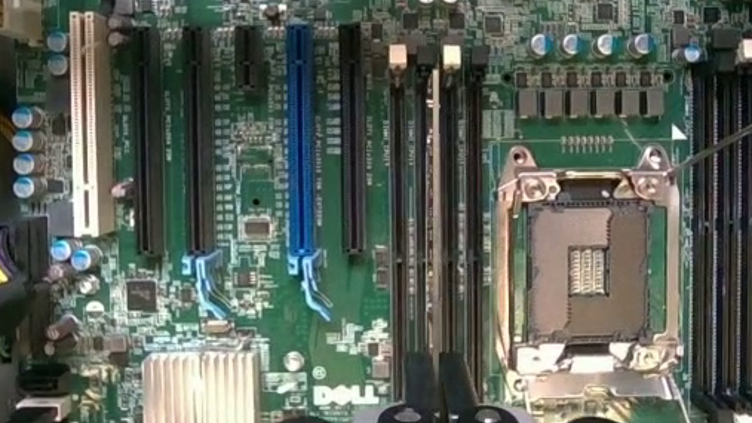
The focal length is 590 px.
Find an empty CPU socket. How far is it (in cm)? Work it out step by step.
Location: (592, 272)
Edges: (588, 202), (588, 343)
Size in pixels = 343 - 202 = 141 px
Real size ≈ 5.8 cm
Distance = focal length × real size / size in pixels = 590 × 5.8 / 141 = 24.3 cm
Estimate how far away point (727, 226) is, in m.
0.235
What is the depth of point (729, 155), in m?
0.235
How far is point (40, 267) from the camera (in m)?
0.228
